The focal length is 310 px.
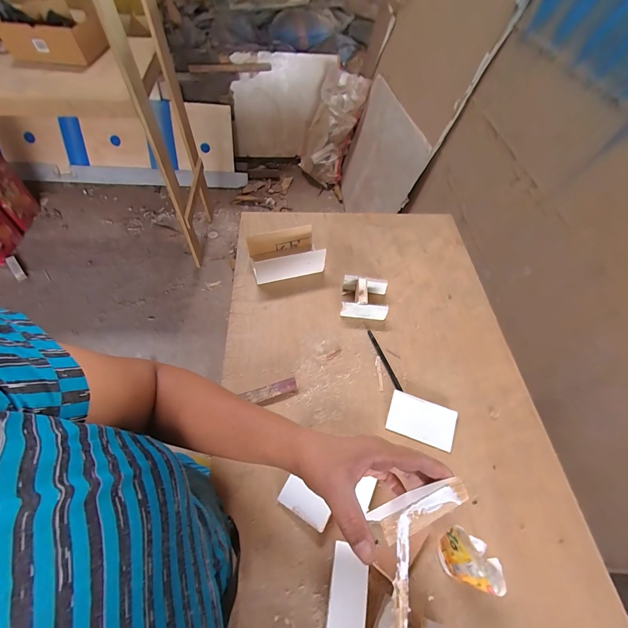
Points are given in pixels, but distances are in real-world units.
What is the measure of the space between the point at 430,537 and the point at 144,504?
36.9 cm

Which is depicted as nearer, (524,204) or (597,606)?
(597,606)

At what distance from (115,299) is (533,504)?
1.631 metres

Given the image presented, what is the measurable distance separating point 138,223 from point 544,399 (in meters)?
1.960

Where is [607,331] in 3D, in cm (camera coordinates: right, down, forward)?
(55.4, 3.4, 58.8)

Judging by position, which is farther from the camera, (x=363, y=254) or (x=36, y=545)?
(x=363, y=254)

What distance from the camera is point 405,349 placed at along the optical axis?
1.886 feet

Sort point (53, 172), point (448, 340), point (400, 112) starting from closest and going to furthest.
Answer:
point (448, 340) < point (400, 112) < point (53, 172)

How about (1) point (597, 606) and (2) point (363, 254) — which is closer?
(1) point (597, 606)

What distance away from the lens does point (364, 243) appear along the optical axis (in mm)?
715

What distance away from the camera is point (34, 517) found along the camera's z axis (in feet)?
0.582

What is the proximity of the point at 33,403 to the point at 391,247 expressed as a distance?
2.158 feet

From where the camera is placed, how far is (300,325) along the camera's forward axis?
0.597 metres

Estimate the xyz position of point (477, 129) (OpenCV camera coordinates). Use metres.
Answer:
(0.522, -0.588, 0.994)

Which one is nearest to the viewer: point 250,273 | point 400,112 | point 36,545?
point 36,545

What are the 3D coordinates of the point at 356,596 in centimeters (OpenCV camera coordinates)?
(4.9, 33.1, 36.5)

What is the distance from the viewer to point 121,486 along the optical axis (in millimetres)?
232

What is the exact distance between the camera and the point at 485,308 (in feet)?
2.077

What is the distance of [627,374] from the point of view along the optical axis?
0.562 metres

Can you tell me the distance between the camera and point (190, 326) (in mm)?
1432

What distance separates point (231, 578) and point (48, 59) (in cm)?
152.0

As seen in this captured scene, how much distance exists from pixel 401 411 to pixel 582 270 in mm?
495

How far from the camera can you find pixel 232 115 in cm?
188.8
